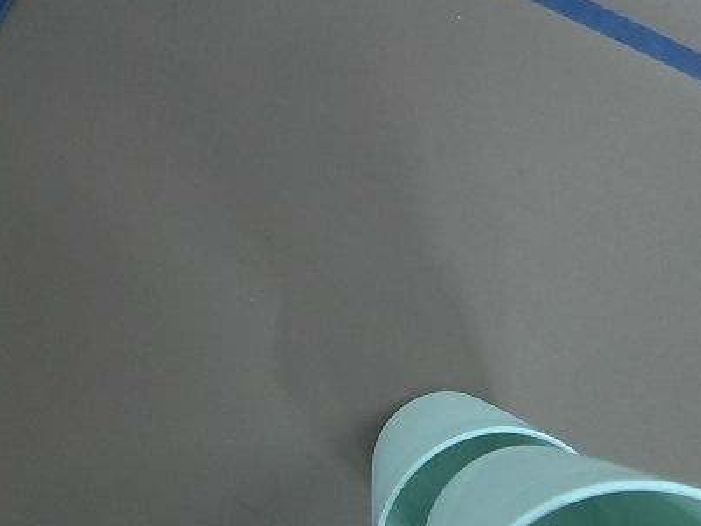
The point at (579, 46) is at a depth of 310 mm.
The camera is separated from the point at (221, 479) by 317 mm.
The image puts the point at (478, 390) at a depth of 321 mm.
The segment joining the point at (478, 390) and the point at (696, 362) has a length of 91 mm.
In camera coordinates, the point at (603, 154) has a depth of 315 mm.
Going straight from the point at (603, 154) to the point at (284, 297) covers 137 mm.
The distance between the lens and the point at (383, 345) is 316 mm.
